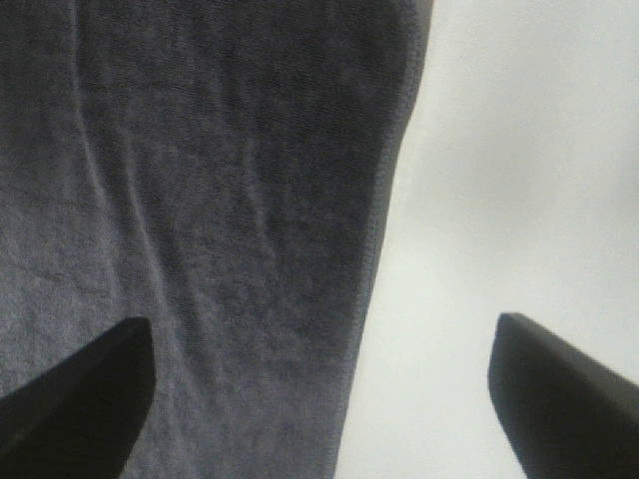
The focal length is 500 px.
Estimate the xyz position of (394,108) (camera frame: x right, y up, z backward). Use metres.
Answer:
(0.033, 0.049, -0.219)

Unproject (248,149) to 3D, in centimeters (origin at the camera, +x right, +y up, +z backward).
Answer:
(-3.6, 3.6, -25.0)

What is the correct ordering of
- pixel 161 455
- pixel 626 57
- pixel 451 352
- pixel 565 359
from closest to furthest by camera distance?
pixel 565 359 → pixel 626 57 → pixel 451 352 → pixel 161 455

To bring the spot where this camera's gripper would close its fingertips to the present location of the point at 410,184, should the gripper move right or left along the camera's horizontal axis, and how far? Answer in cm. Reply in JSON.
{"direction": "right", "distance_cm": 4.1}

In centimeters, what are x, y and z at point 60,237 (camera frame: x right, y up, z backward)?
(-16.3, -1.0, -31.6)

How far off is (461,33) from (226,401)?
23.5 centimetres

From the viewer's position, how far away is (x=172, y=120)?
263mm

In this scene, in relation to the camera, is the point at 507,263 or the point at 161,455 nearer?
the point at 507,263

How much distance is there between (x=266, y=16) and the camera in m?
0.23

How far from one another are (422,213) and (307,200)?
2.21 inches

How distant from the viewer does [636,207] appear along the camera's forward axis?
197 mm

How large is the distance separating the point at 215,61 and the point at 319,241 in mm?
102

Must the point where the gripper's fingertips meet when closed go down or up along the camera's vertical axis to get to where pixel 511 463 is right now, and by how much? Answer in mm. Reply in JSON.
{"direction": "down", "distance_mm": 86}

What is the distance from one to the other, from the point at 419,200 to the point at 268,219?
78 millimetres

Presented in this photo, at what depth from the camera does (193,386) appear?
304 mm

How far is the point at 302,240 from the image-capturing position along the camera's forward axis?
0.825 ft

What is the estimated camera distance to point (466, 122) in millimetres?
212

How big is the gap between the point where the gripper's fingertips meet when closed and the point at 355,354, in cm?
14.4

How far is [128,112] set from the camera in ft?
0.89

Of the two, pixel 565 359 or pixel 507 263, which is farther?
pixel 507 263

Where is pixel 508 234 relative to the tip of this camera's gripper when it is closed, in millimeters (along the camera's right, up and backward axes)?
(81, 25, -96)

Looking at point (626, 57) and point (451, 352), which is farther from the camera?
point (451, 352)

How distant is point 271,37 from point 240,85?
0.090 ft

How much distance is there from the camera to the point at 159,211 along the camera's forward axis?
0.920 feet

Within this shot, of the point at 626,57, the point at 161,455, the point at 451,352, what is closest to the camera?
the point at 626,57

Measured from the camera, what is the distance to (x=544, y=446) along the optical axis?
97 millimetres
